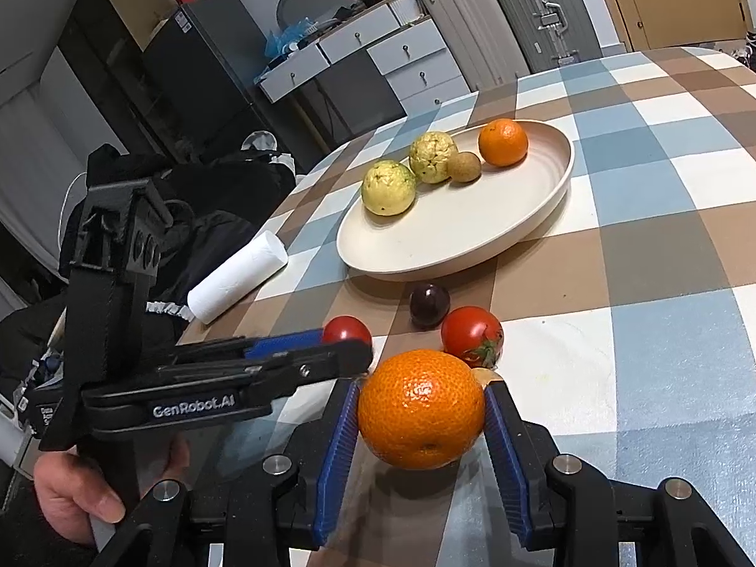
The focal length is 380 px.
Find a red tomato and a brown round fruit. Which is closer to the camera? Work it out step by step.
Red tomato: pixel (469, 331), depth: about 18.3 cm
Brown round fruit: pixel (463, 165), depth: about 31.9 cm
Comparison: 18.3 < 31.9
Closer to the camera: red tomato
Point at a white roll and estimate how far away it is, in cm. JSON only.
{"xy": [262, 258], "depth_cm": 39.4}
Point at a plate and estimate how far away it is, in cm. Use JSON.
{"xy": [456, 227], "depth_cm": 29.5}
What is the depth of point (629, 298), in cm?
17.7
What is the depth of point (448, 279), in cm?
25.9
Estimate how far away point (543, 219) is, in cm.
23.1
